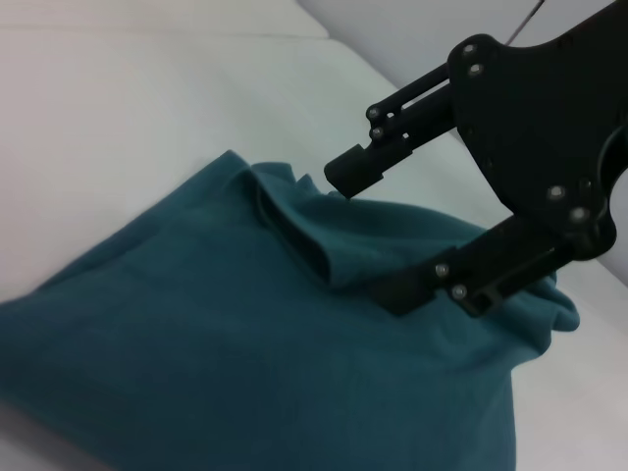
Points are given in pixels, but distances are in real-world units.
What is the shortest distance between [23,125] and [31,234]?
82mm

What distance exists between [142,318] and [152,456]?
0.064 m

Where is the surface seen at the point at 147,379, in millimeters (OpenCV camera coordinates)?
(-67, 59, 251)

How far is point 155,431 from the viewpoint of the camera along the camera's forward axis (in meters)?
0.237

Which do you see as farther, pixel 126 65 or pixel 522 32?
pixel 522 32

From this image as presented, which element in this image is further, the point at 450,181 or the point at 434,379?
the point at 450,181

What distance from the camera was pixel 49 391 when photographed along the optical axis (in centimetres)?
22.7

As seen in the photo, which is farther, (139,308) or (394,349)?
(394,349)

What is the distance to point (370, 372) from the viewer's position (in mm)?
324

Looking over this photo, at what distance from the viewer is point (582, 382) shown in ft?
1.530

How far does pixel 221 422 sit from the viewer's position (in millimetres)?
255

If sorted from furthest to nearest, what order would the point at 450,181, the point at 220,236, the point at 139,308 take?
the point at 450,181
the point at 220,236
the point at 139,308

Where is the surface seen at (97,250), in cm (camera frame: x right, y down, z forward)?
(-10.1, 0.6, 29.0)

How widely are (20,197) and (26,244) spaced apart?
0.100 feet

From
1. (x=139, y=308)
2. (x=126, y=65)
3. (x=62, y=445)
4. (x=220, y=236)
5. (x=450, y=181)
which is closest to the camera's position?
(x=62, y=445)

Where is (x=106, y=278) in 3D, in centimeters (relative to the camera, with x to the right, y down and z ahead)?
(-9.3, 1.8, 27.9)

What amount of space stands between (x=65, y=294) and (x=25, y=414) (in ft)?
0.190

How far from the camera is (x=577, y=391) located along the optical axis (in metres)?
0.452

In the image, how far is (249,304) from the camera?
0.315 m

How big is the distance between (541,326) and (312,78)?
343mm

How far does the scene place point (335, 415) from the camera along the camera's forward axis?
0.291 m

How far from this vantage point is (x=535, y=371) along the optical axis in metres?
0.438

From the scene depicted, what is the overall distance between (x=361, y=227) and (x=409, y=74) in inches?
16.45
